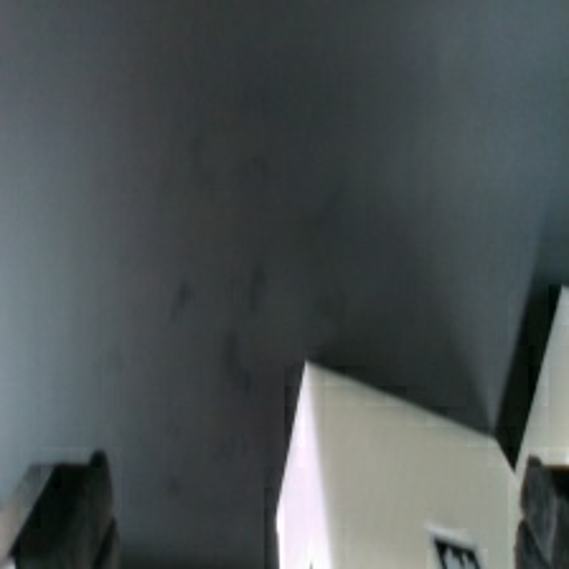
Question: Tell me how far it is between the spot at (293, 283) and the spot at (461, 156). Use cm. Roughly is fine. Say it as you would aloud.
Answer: Nine centimetres.

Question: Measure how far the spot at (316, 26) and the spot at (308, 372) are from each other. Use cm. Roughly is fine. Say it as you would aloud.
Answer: Ten centimetres.

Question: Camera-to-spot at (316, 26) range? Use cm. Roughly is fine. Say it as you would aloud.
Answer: Nineteen centimetres.

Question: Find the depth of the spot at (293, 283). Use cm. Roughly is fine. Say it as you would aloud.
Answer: Twenty-one centimetres.

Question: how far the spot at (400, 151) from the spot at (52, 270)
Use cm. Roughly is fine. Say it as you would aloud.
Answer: Eighteen centimetres.

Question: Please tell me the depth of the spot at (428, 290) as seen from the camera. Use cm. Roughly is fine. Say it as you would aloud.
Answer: Twenty-two centimetres.

